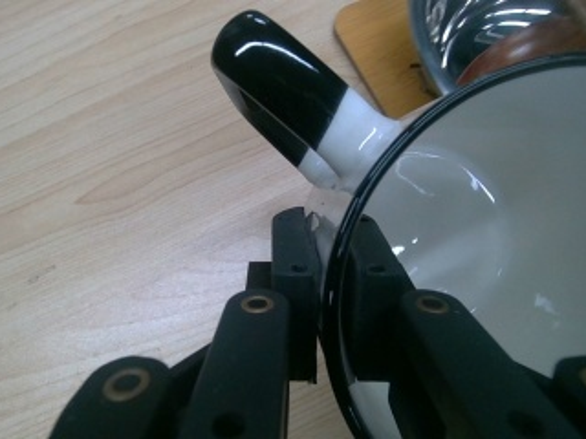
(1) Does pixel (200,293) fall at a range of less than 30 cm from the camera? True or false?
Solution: true
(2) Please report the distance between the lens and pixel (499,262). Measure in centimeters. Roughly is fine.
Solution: 14 cm
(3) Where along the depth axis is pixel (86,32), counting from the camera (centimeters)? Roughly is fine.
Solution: 21 cm
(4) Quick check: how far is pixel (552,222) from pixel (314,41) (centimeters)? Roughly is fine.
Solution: 15 cm
